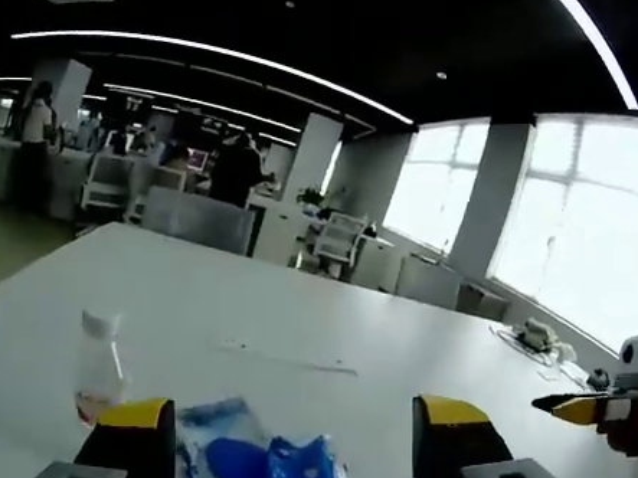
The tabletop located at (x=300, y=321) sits 71.0 centimeters from the camera.
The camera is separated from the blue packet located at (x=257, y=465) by 26.0 centimeters.
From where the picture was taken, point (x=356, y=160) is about 610.8 centimeters away.
